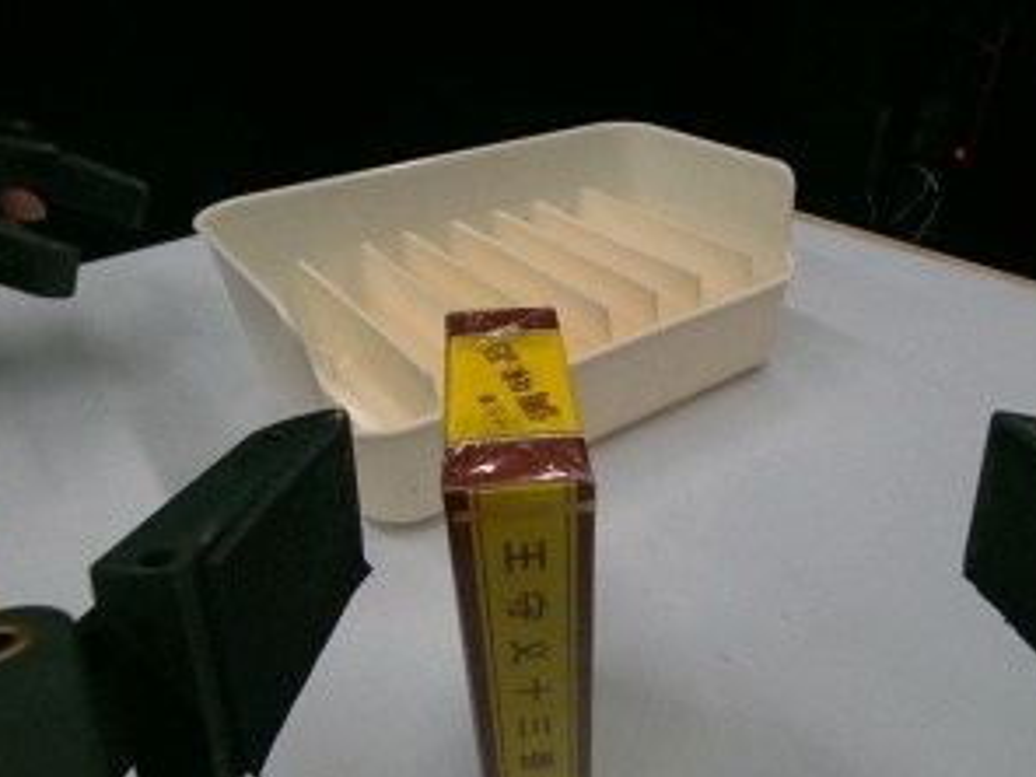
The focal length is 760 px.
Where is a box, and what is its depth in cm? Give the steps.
Location: (519, 474)
Edge pixels: (456, 574), (593, 574)
Apparent size = 593 - 456 = 137 px
Physical size ≈ 2.2 cm
Depth = focal length * physical size / apparent size = 760 * 2.2 / 137 = 12.2 cm
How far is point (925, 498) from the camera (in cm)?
29.5
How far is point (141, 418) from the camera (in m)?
0.351
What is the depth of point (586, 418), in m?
0.306
